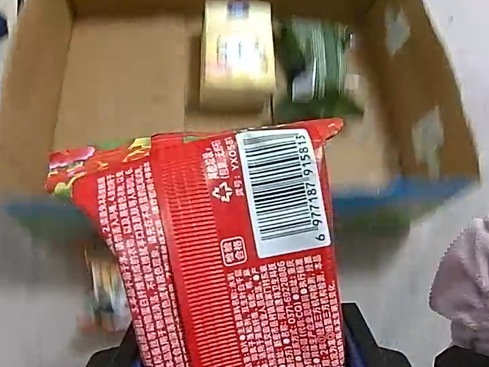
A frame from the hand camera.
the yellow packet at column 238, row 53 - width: 7 centimeters
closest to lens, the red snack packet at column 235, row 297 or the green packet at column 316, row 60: The red snack packet
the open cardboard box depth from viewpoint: 32 centimeters
